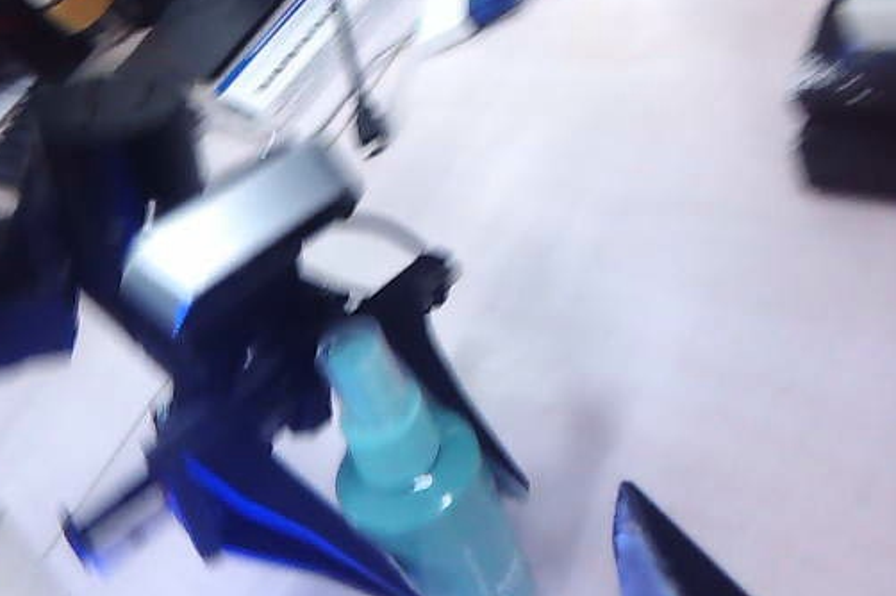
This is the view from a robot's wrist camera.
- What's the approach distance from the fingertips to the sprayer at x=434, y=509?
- 9.3 centimeters.
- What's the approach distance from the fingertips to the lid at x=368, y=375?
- 11.2 centimeters.
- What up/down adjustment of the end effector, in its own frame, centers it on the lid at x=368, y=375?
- 9.1 centimeters down.
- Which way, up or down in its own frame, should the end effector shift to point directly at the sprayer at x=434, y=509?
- Down.
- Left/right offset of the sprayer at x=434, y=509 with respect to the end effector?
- 2.3 centimeters to the right.
